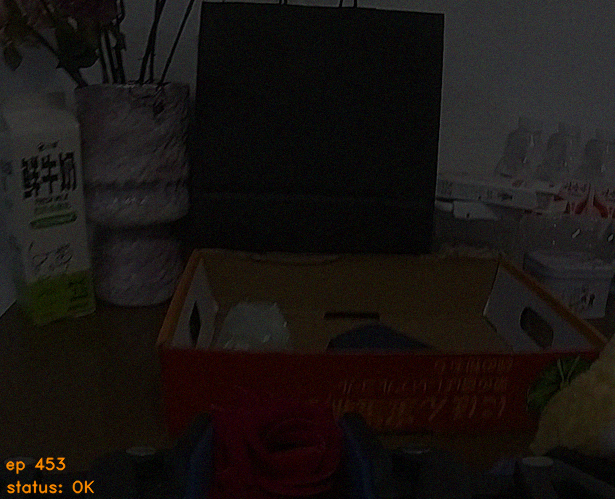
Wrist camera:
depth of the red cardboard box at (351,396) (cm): 36.2
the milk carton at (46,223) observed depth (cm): 51.2
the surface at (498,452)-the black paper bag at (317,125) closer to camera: surface at (498,452)
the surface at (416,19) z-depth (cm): 53.1
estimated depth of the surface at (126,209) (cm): 54.6
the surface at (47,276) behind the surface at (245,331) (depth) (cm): 9.2
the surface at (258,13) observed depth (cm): 53.5
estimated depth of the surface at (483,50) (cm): 66.1
